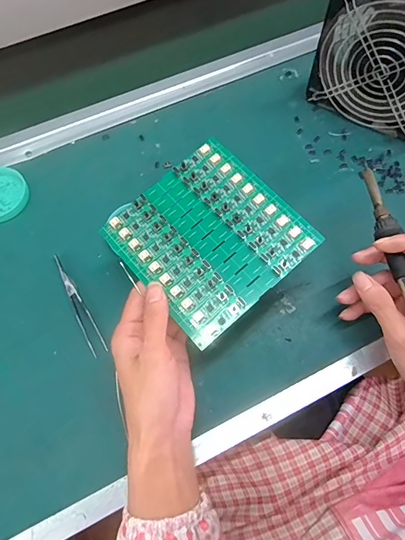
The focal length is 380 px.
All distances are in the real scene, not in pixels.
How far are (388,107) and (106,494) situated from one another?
1.577 feet

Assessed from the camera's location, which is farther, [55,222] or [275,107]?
[275,107]

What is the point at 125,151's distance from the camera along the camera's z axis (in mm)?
465

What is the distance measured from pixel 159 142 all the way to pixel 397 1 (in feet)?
0.903

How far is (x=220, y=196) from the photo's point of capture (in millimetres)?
338

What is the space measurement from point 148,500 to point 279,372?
0.505ft

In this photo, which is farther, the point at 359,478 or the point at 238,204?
the point at 359,478

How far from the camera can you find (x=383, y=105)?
1.423 feet

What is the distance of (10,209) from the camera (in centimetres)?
43.5

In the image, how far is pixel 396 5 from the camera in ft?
1.167

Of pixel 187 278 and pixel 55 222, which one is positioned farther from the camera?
pixel 55 222

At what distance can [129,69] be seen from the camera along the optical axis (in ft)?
2.209

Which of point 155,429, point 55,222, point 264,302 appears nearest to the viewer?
point 155,429

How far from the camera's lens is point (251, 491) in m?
0.407

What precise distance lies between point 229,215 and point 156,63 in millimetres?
459

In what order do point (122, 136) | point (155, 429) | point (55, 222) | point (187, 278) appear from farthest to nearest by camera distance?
point (122, 136)
point (55, 222)
point (187, 278)
point (155, 429)

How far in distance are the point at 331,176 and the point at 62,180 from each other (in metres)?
0.313

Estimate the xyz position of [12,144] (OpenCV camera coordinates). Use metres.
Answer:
(-0.243, -0.161, 0.492)

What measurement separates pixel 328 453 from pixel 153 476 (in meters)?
0.212

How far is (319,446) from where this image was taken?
40.1 cm

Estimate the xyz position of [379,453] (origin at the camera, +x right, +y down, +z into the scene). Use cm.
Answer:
(19.1, 19.8, 41.4)

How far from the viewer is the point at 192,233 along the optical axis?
0.330 m

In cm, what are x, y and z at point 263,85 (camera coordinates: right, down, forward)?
(8.0, -24.3, 50.5)
